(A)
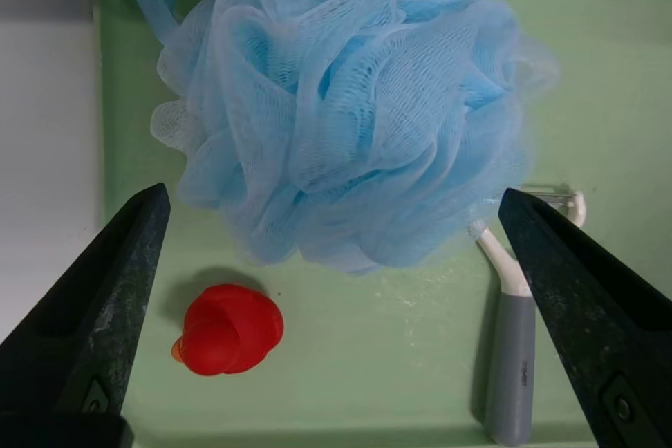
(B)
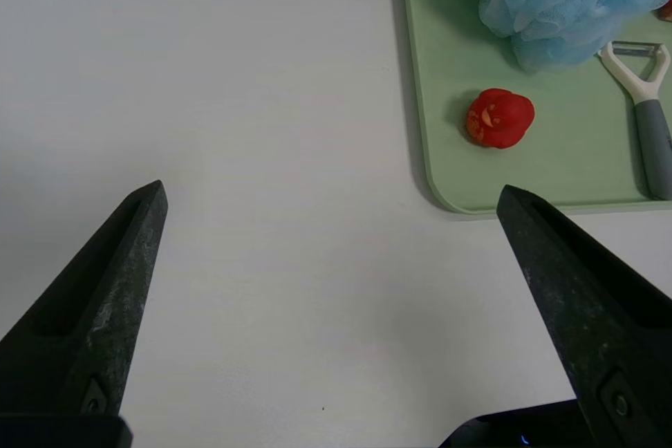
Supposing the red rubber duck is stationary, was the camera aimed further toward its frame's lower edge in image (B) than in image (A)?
Yes
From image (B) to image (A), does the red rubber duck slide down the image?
Yes
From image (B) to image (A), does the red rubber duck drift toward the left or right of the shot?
Left
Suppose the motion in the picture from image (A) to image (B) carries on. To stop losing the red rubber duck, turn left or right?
Right
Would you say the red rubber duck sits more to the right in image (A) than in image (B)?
No
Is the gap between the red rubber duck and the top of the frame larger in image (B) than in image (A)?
No
